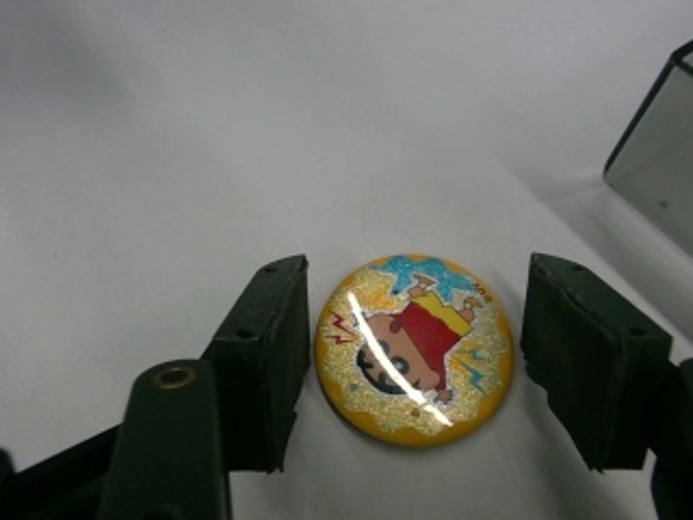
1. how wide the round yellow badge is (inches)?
~1.7 in.
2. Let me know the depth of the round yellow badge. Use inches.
~4.0 in.
